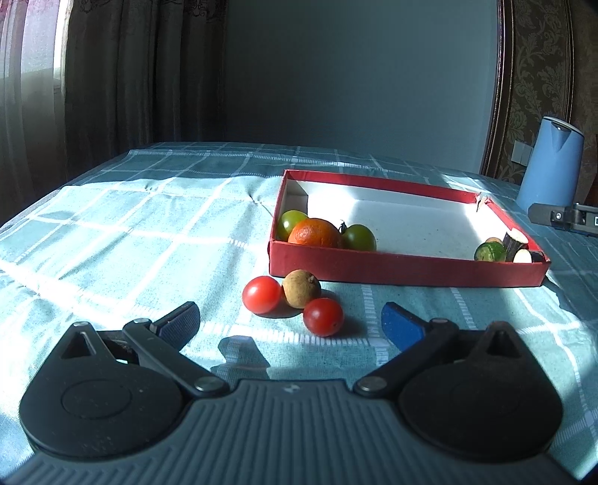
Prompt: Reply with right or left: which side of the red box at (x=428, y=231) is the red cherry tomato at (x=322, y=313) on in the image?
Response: left

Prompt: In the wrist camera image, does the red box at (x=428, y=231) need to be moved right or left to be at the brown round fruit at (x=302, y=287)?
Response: left

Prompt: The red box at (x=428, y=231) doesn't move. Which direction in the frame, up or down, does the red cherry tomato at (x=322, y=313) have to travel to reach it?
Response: up

